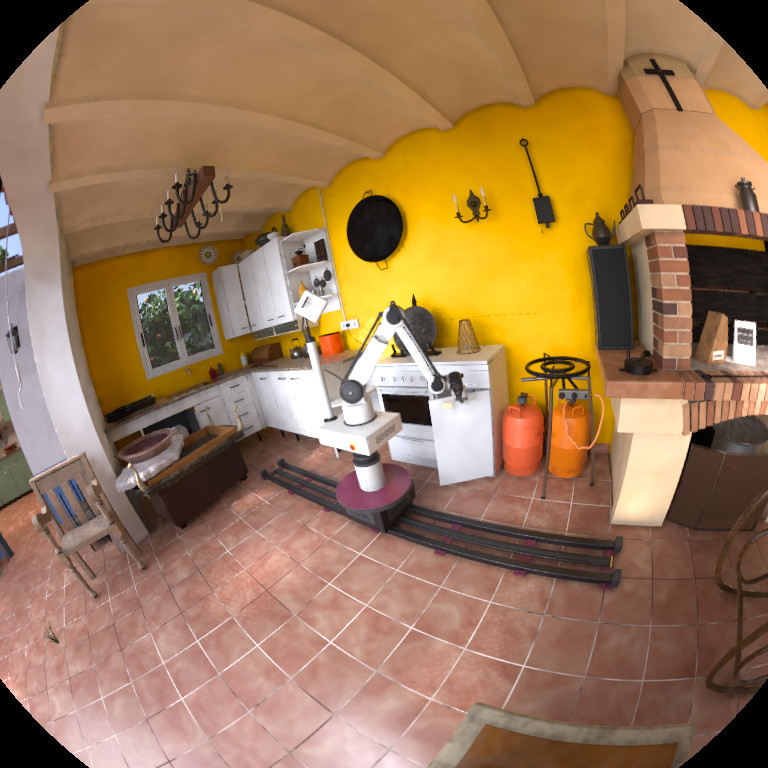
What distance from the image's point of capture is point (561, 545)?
1156 millimetres

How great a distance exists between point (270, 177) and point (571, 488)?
3253mm

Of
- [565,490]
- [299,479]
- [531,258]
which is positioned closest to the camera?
[565,490]

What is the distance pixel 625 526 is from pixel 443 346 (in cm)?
184.6

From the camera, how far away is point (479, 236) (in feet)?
5.967

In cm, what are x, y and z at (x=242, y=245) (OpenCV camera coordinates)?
(-201.1, -196.9, 349.1)

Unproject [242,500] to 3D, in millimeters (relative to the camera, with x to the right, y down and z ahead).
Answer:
(-1205, 992, 2149)

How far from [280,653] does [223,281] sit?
3.625m

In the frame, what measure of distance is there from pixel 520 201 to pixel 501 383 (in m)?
1.285

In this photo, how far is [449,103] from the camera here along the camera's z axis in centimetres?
130.9

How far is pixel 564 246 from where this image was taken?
4.920 feet

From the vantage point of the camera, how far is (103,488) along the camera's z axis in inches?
55.18

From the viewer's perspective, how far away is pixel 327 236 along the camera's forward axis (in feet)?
8.502

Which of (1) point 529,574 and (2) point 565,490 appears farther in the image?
(2) point 565,490

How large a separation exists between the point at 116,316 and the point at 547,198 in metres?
4.166

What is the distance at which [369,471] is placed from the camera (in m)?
1.597

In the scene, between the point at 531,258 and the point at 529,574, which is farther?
the point at 531,258

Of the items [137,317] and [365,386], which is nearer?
[365,386]

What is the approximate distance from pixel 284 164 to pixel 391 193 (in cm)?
94.3

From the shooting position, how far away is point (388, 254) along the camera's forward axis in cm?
227.7

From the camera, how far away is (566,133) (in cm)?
114.0

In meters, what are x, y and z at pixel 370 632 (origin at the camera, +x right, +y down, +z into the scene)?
(-0.060, 1.097, 0.960)

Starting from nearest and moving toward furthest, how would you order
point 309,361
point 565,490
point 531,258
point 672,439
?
point 672,439
point 565,490
point 531,258
point 309,361
